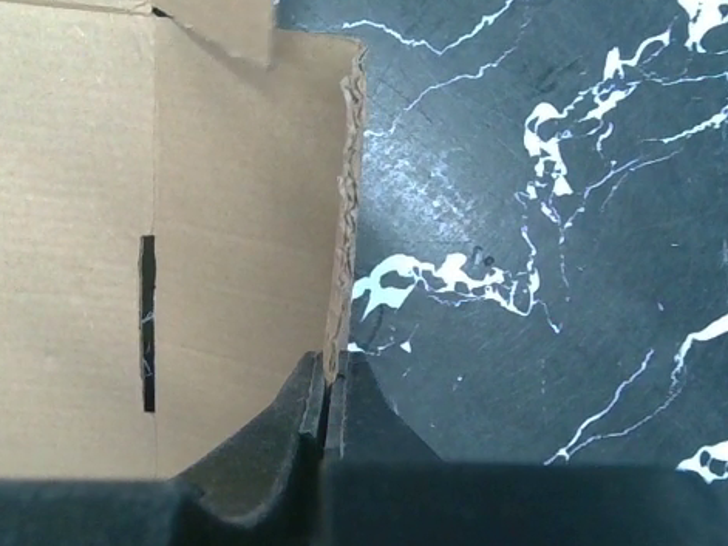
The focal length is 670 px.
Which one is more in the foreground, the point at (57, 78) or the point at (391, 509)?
The point at (391, 509)
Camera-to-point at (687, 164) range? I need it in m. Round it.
0.23 m
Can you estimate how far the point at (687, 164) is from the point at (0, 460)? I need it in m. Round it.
0.25 m
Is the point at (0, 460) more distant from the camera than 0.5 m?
No
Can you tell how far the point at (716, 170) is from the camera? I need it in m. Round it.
0.23 m
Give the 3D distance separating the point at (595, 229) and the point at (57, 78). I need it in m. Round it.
0.17 m
